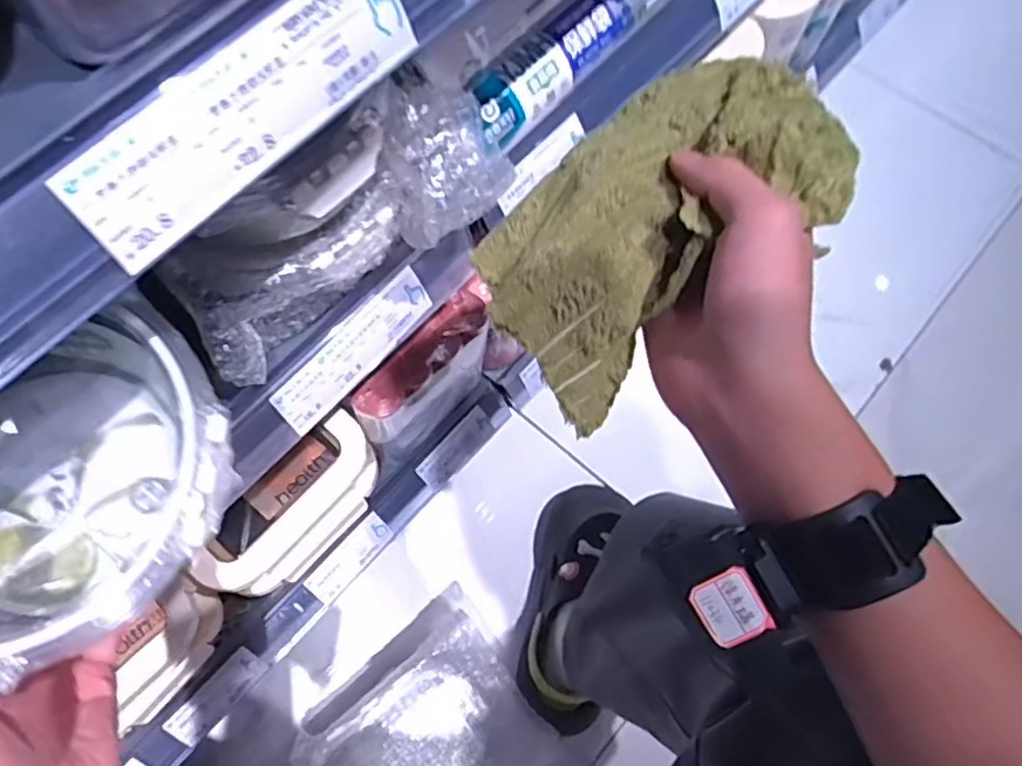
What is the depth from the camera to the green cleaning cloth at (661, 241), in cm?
29.9
